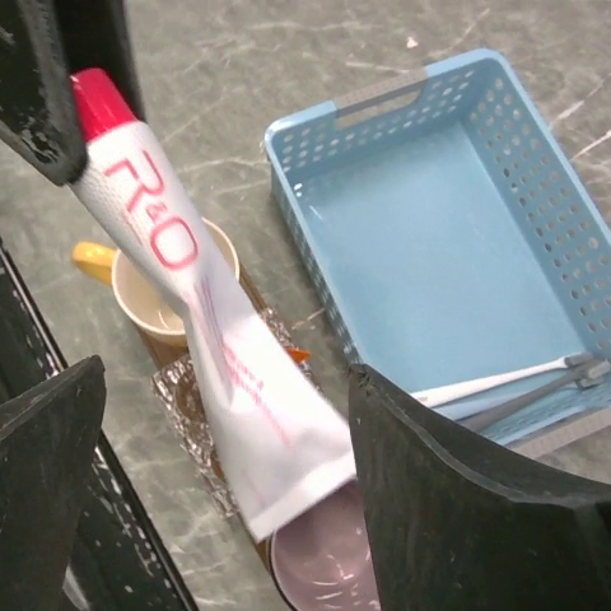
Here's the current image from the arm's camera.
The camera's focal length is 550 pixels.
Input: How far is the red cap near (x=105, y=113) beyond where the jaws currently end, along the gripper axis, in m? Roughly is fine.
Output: 0.06 metres
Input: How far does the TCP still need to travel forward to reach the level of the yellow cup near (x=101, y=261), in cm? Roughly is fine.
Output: 17 centimetres
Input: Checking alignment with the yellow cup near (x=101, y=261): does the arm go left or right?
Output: left
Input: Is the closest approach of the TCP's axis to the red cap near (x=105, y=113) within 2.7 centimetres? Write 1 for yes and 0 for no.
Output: 0
